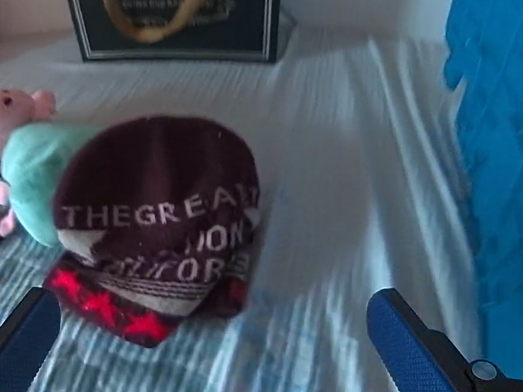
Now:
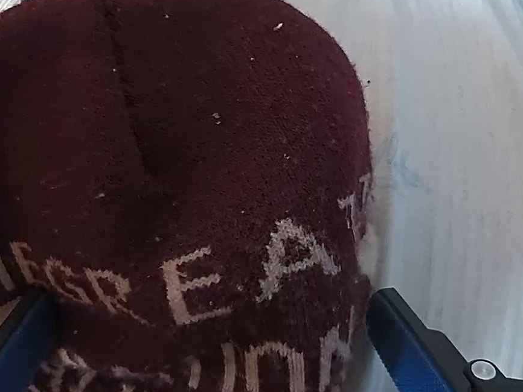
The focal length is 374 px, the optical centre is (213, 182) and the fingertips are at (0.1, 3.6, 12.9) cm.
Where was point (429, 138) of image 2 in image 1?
[299, 182]
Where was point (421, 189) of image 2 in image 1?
[290, 204]
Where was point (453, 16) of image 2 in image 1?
[332, 124]
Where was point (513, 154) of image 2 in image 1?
[346, 190]
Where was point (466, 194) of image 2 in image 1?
[314, 206]
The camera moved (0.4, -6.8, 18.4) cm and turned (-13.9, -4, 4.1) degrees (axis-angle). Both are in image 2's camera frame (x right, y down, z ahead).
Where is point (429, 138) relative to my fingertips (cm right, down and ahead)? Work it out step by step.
Match in image 1: (299, 182)
Lens distortion: too large to triangulate
Depth by eye ≈ 14.6 cm
Right of the camera ≈ 9.6 cm
Down from the camera ≈ -2.0 cm
From the fingertips = (right, down, depth) - fingertips = (9.6, -2.0, 14.6) - (0.1, 3.6, 12.9) = (9.5, -5.6, 1.7) cm
If I closed now, would that point be between the fingertips? no
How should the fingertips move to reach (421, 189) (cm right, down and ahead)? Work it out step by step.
Match in image 1: (290, 204)
Lens distortion: too large to triangulate
Depth by eye ≈ 13.7 cm
Right of the camera ≈ 8.6 cm
Down from the camera ≈ 0.3 cm
From the fingertips = (right, down, depth) - fingertips = (8.6, 0.3, 13.7) - (0.1, 3.6, 12.9) = (8.5, -3.3, 0.8) cm
If I closed now, would that point be between the fingertips? no
